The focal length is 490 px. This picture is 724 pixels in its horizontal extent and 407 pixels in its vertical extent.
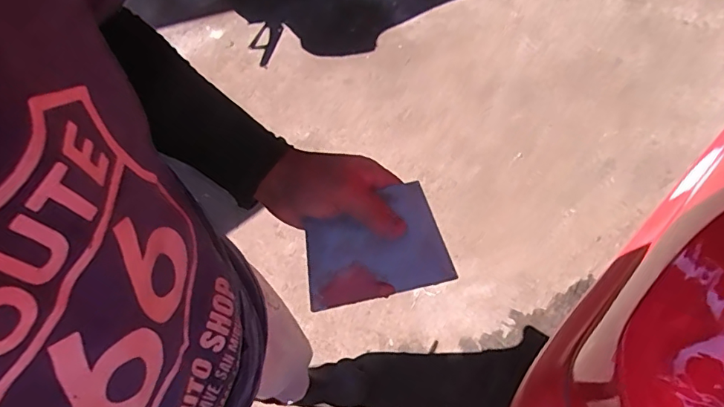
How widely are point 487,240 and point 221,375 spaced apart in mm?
1135

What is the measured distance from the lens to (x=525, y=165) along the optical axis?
149.8 centimetres

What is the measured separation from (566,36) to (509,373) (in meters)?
1.22

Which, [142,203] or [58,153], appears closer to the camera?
[58,153]

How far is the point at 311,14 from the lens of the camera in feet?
6.68

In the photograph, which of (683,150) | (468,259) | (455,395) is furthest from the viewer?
(683,150)

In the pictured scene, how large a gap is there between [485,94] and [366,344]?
948mm

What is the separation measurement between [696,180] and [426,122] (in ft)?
3.84

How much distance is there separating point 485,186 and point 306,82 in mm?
713

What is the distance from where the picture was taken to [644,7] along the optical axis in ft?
5.78

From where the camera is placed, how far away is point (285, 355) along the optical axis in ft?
2.37

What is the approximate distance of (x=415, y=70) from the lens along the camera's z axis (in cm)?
174.3

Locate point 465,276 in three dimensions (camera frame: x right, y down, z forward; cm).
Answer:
(28.3, 20.0, 132.2)

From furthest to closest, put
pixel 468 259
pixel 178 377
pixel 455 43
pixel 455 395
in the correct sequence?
pixel 455 43
pixel 468 259
pixel 455 395
pixel 178 377

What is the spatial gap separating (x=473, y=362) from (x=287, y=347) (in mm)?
679

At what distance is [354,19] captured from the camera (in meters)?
2.00

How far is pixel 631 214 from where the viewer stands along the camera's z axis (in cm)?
140.6

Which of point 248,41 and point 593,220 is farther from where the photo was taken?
point 248,41

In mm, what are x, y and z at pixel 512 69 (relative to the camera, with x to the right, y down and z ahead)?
(534, -476, 1722)

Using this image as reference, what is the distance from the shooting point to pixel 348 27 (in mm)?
2016

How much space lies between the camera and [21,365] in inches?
7.79

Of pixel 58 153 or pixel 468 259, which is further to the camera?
pixel 468 259

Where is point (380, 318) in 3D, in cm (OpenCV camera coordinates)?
(4.9, 31.0, 129.9)
